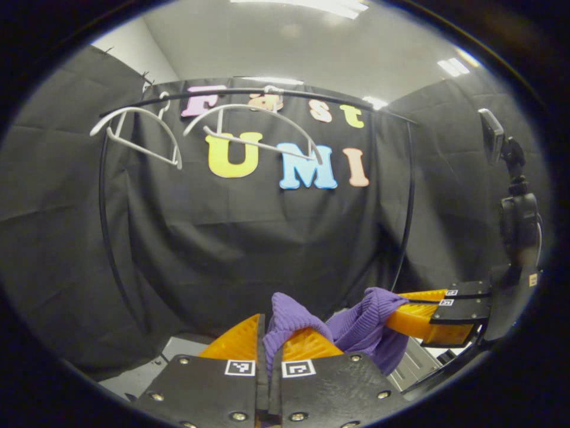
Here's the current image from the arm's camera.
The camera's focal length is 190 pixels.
- Of the two, the spot at pixel column 233, row 282 and the spot at pixel column 295, row 93, which is closest to the camera? Use a full sentence.
- Between the spot at pixel column 233, row 282 and the spot at pixel column 295, row 93, the one closer to the camera is the spot at pixel column 295, row 93.
- In the actual world, the spot at pixel column 143, row 229 is how far from the spot at pixel column 257, row 198? Use a full sentence.
- The distance from the spot at pixel column 143, row 229 to the spot at pixel column 257, row 198 is 65.6 cm.
- Quick one: depth of the spot at pixel column 214, row 296? Use a full sentence.
- The camera is separated from the spot at pixel column 214, row 296 by 86.5 cm.
- Could you check which is nearer to the camera, the spot at pixel column 285, row 342 or the spot at pixel column 143, row 229? Use a full sentence.
- Of the spot at pixel column 285, row 342 and the spot at pixel column 143, row 229, nearest the camera position is the spot at pixel column 285, row 342.
